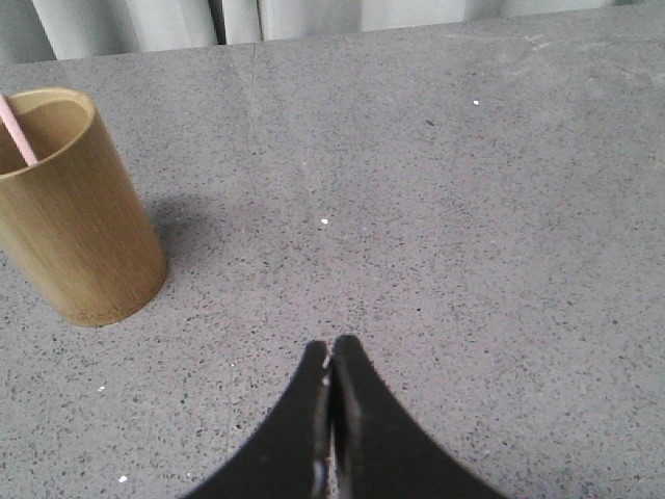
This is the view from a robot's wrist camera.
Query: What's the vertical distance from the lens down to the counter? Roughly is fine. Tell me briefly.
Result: It's 0.28 meters up.
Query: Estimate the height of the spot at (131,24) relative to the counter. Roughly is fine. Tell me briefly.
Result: It's 0.02 meters up.
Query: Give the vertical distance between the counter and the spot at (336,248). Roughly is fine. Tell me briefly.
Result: It's 0.00 meters up.
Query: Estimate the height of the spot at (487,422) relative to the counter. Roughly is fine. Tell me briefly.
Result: Its height is 0.00 meters.
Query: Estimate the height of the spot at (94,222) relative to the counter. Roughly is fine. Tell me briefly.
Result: It's 0.08 meters up.
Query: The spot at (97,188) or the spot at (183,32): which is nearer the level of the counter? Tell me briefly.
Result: The spot at (183,32) is lower.
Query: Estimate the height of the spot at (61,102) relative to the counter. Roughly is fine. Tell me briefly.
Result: It's 0.12 meters up.
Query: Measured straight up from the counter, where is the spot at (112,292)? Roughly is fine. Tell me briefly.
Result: Its height is 0.03 meters.
